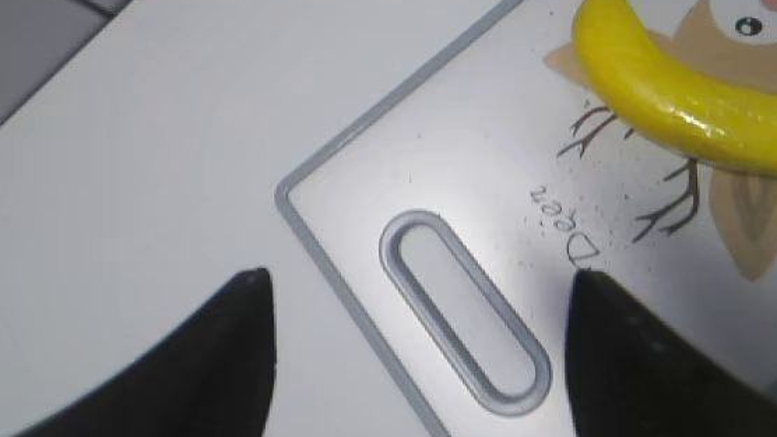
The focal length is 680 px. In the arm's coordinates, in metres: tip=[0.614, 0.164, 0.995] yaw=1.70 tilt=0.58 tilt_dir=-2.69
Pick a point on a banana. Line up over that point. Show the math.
Banana: pixel (724, 124)
Going straight down, the gripper lands at: (507, 293)
Gap right in the image ≈ 0.095 m
Gap up in the image ≈ 0.072 m
Image right, in the arm's axes = (cos(yaw), sin(yaw)) = (cos(1.70), sin(1.70)) = (-0.129, 0.992)
Image up, in the arm's axes = (-sin(yaw), cos(yaw)) = (-0.992, -0.129)
Move = gap right × image right + gap up × image up = 0.095 × (-0.129, 0.992) + 0.072 × (-0.992, -0.129) = (-0.084, 0.085) m
Target = tip + move = (0.614, 0.164) + (-0.084, 0.085) = (0.530, 0.249) m
Distance to move = √((-0.084)² + 0.085²) = 0.120 m
Already lined up (within 0.02 m)? 0.120 ≥ 0.02, so no
